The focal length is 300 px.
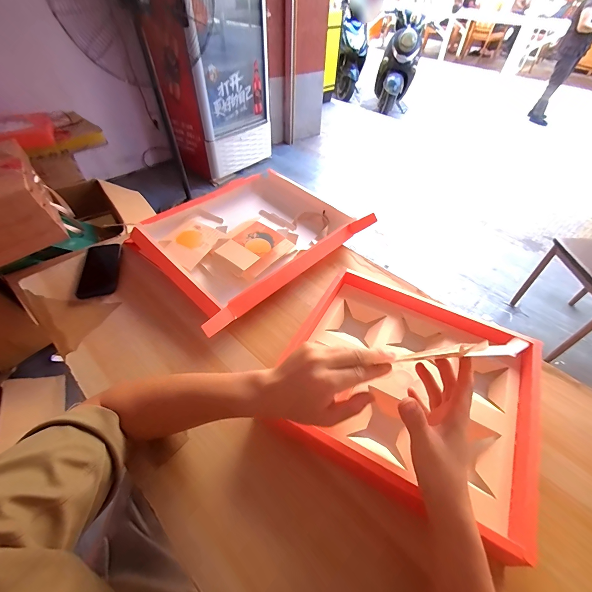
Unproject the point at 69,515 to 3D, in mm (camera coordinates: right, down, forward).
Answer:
(-219, 212, 292)

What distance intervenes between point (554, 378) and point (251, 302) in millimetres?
571

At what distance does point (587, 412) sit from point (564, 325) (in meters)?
1.483

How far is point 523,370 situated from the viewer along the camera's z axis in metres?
0.489

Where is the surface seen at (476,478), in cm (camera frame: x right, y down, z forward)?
(24.6, 24.8, 41.0)

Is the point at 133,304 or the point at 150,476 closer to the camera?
the point at 150,476

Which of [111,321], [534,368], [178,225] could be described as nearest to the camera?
[534,368]

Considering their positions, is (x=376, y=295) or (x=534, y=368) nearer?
(x=534, y=368)

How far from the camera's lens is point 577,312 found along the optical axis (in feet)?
5.587

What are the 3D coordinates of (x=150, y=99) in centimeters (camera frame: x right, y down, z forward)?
(-102.8, -138.9, 213.8)

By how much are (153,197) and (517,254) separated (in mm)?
2555

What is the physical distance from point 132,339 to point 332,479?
450 millimetres

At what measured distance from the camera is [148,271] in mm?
666

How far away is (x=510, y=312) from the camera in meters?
1.687

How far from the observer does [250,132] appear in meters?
2.522

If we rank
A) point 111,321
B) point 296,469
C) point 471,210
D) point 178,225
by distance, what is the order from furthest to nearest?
point 471,210
point 178,225
point 111,321
point 296,469

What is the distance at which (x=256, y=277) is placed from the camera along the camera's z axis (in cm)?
65.5

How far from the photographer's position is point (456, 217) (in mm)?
2382

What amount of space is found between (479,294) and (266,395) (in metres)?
1.769

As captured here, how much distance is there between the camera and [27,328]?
1.315m

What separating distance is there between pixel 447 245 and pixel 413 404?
208.7 cm

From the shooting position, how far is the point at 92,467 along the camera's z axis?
0.327m

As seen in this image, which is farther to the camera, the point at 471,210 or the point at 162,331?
the point at 471,210
